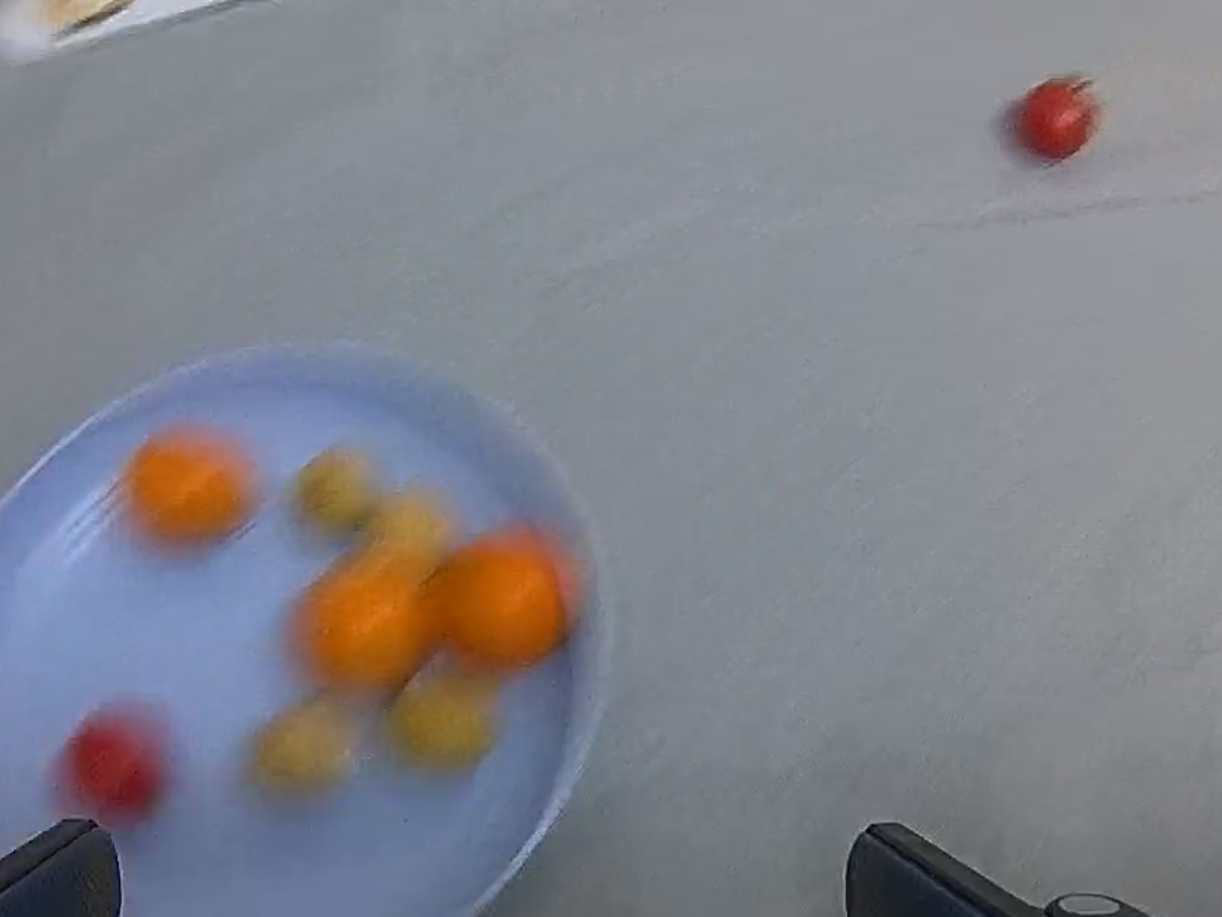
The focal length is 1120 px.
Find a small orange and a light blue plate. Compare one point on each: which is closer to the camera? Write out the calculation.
Small orange: pixel (184, 482), depth: about 31.6 cm
Light blue plate: pixel (259, 910), depth: about 28.2 cm
Depths: 28.2 < 31.6
Answer: light blue plate
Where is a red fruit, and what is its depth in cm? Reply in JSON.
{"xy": [116, 761], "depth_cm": 28.5}
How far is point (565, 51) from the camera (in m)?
0.420
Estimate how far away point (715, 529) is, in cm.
32.4
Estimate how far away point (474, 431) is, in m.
0.319
